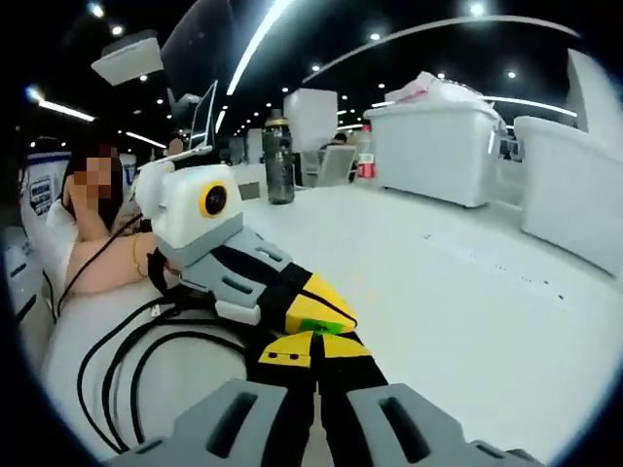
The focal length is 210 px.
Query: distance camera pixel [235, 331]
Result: 5.3 inches
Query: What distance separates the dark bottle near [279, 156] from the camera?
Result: 18.0 inches
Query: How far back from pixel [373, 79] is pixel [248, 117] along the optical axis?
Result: 48.4 inches
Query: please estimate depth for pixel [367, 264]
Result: 8.7 inches
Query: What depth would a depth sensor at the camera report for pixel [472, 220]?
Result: 13.7 inches
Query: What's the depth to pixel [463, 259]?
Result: 8.3 inches
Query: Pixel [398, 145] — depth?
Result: 20.9 inches
